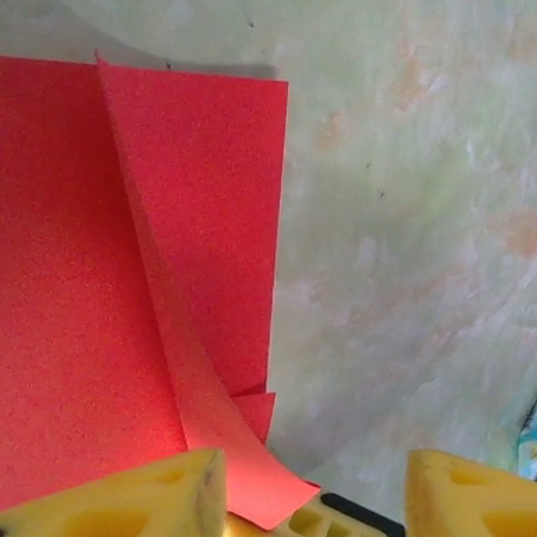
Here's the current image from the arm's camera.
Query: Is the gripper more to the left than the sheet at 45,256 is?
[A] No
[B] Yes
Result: A
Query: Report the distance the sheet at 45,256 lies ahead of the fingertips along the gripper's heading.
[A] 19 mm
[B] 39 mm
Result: B
